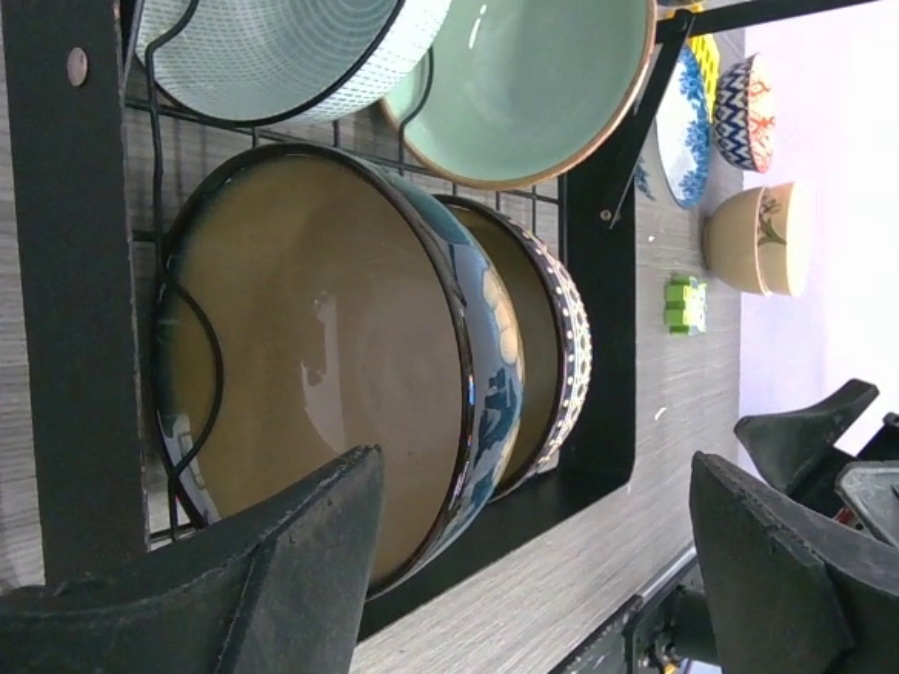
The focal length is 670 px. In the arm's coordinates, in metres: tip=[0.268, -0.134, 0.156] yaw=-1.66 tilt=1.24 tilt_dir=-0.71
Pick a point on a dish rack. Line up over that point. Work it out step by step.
Dish rack: pixel (80, 122)
Spot straight below the gripper: (487, 450)
Offset right in the image ~ -0.055 m
Offset up in the image ~ 0.073 m
Image right, in the arm's axes = (cos(yaw), sin(yaw)) = (cos(-1.66), sin(-1.66)) = (-0.089, -0.996)
Image up, in the arm's axes = (-sin(yaw), cos(yaw)) = (0.996, -0.089)
Move = offset right * image right + offset up * image up = -0.055 * (-0.089, -0.996) + 0.073 * (0.996, -0.089) = (0.078, 0.048) m
Goal = tip + move = (0.268, -0.134) + (0.078, 0.048) = (0.346, -0.086) m
Length of the move = sqrt(0.078**2 + 0.048**2) = 0.092 m
Lined up before moving (within 0.02 m)? 0.092 >= 0.02, so no
